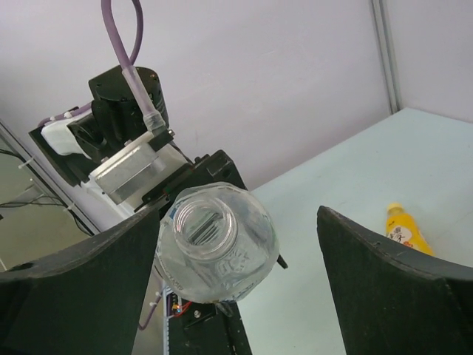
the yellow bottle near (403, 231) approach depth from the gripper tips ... 15.3 centimeters
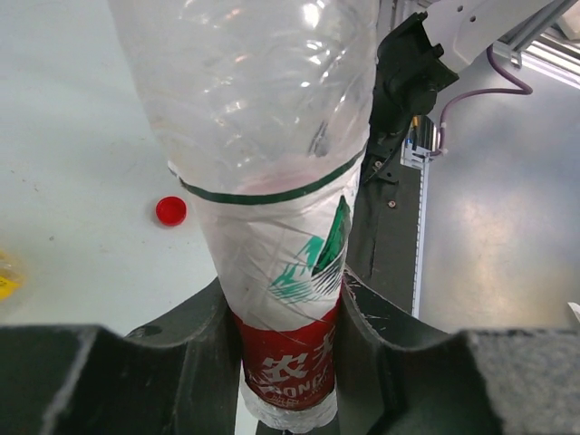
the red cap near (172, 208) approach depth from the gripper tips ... 17.5 centimeters
